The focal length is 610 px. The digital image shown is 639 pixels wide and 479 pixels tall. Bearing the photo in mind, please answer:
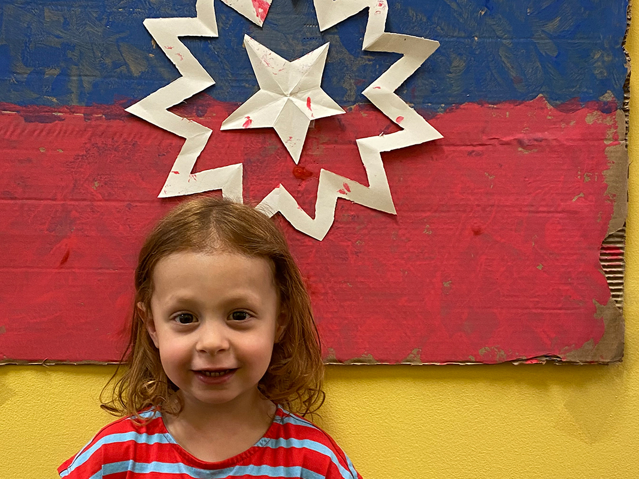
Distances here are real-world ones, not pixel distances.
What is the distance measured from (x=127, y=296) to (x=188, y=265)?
232 millimetres

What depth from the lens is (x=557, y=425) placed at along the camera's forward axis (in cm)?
103

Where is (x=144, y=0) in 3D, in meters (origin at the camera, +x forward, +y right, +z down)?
(0.96, -0.28, -0.38)

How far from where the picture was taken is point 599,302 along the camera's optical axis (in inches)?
39.8

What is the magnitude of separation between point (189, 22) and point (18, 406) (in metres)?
0.68

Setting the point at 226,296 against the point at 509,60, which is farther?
the point at 509,60

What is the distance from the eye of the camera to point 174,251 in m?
0.81

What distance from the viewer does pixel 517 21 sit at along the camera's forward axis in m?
1.00

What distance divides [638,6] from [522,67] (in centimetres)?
24

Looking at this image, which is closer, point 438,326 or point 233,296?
point 233,296

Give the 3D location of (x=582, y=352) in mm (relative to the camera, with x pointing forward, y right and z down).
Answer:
(1013, 431, 186)

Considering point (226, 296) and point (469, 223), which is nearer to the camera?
point (226, 296)

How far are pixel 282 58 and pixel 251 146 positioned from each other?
147 millimetres

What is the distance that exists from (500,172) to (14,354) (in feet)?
2.74

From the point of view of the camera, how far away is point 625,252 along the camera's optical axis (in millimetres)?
1036

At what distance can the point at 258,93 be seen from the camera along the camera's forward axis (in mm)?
968

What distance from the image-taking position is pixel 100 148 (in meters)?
0.97

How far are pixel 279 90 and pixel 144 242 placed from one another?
12.6 inches

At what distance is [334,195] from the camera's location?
98cm

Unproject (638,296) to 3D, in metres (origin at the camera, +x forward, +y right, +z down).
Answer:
(1.04, 0.54, 0.09)

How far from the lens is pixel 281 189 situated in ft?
3.19
